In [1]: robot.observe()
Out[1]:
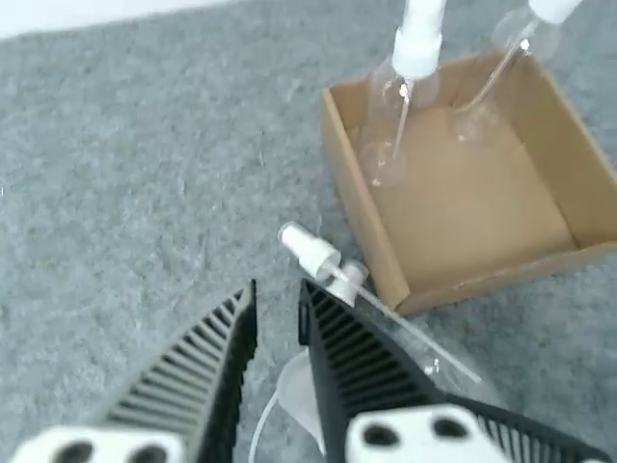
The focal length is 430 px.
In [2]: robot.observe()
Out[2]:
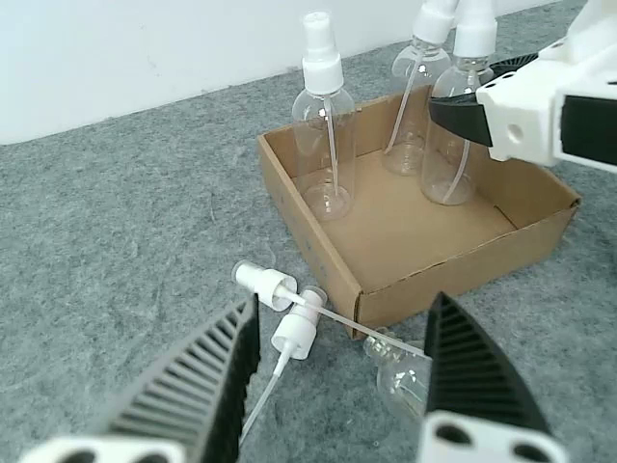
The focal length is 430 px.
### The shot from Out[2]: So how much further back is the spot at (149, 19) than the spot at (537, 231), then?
0.136 m farther.

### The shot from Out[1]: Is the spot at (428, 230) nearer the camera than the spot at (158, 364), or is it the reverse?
The spot at (158, 364), by the look of it.

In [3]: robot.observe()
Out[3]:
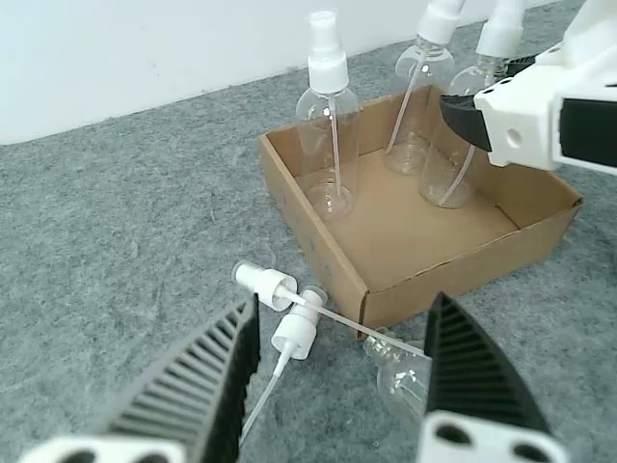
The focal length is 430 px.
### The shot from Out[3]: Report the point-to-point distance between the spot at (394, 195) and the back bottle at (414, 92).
About 0.077 m apart.

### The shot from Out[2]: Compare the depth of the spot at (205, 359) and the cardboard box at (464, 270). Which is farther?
The cardboard box at (464, 270) is further.

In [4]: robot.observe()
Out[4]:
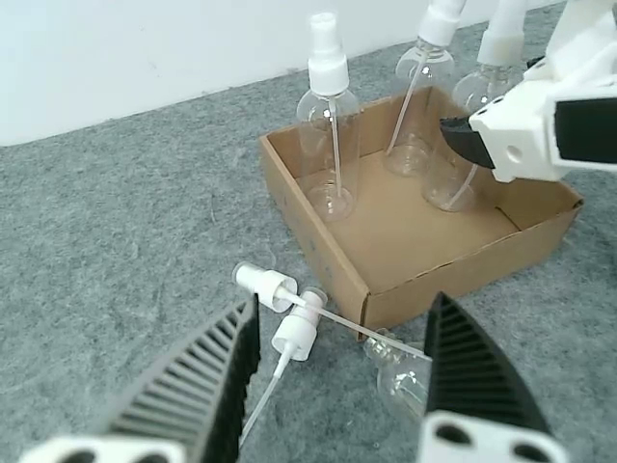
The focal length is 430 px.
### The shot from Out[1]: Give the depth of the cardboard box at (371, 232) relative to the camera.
Maybe 0.262 m.

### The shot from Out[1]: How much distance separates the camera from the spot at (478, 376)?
Close to 0.263 m.

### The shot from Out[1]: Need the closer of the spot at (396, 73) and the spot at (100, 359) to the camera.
It's the spot at (396, 73).

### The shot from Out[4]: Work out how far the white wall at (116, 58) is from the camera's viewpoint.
0.402 m.

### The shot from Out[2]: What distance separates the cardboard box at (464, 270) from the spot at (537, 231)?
0.049 m

